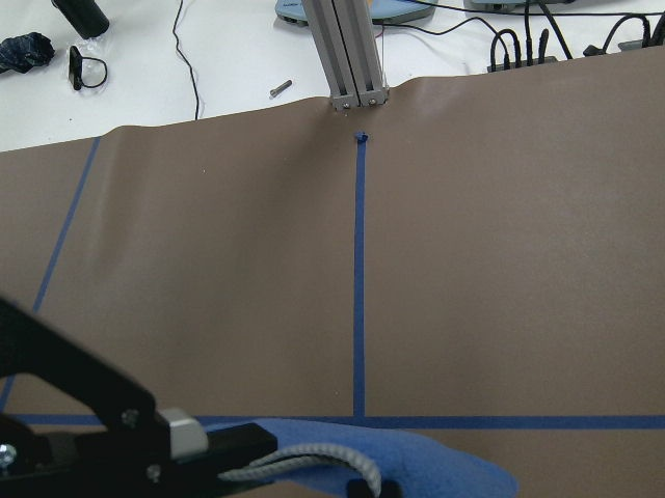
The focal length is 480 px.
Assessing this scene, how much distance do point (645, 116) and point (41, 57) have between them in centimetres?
113.1

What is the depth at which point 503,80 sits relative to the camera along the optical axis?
0.566m

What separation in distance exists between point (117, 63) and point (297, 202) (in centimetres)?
67.0

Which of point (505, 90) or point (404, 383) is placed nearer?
point (404, 383)

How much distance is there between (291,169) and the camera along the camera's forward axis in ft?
1.914

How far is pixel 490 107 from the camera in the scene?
1.809ft

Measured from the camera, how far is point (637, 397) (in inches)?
14.82

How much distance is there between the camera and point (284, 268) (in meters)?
0.518

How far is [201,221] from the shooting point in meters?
0.580

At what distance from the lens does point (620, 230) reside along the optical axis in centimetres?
44.4

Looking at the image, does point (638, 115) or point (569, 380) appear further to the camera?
point (638, 115)

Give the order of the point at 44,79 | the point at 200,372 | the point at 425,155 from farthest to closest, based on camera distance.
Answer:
1. the point at 44,79
2. the point at 425,155
3. the point at 200,372

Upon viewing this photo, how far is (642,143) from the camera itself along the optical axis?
0.481 m

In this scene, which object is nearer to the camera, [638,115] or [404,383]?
[404,383]

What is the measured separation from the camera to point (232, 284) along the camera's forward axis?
0.525m

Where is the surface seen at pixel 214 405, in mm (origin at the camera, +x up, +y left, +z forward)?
(-152, 115, 462)

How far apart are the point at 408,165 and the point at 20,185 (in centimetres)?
56.8

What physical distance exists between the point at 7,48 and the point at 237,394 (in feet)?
3.300

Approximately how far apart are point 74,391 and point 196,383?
1.096 ft

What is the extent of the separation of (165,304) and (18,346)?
0.393m

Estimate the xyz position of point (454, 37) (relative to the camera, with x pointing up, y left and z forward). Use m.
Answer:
(0.336, -0.193, 0.769)

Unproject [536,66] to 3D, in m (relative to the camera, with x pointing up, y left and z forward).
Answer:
(0.212, -0.238, 0.563)

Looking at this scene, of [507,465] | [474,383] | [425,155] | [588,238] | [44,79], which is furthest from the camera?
[44,79]
